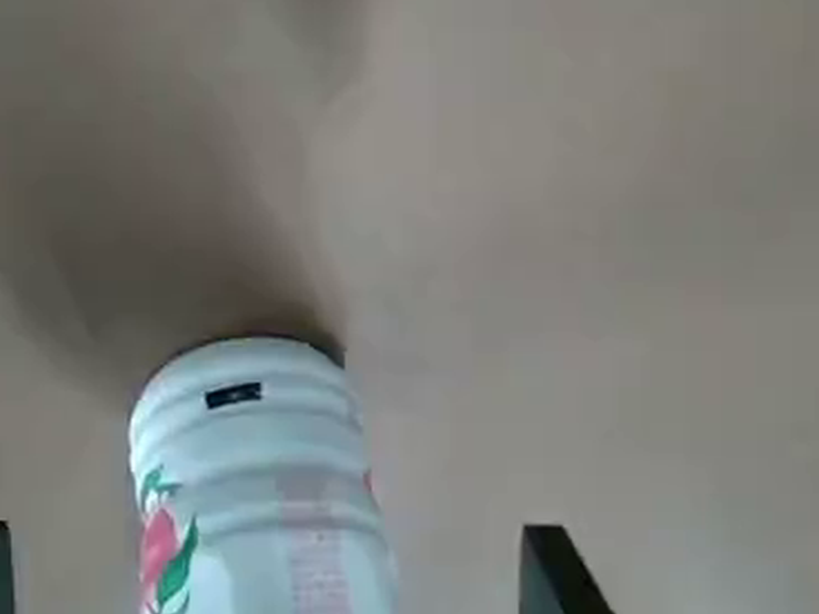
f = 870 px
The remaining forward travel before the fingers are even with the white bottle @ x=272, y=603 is 2.5 cm.
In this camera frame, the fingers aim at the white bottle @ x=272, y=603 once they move down.
